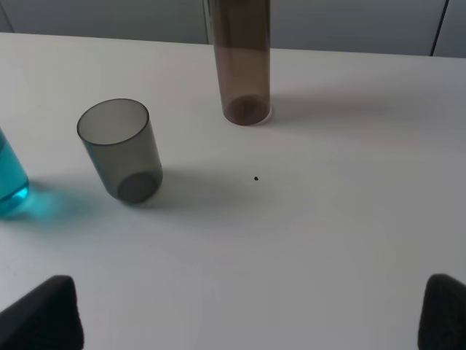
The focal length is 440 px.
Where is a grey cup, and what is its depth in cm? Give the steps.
Pixel: (123, 149)
Edges: (102, 102), (151, 196)
Size in the image = sqrt((151 - 102)^2 + (196 - 102)^2) = 106 px
Actual size ≈ 9.7 cm
Depth = focal length * actual size / size in the image = 440 * 9.7 / 106 = 40.3 cm
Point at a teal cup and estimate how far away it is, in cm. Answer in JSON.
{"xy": [8, 183], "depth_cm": 40.9}
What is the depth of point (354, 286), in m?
0.343
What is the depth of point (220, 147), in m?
0.467
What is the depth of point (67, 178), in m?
0.447
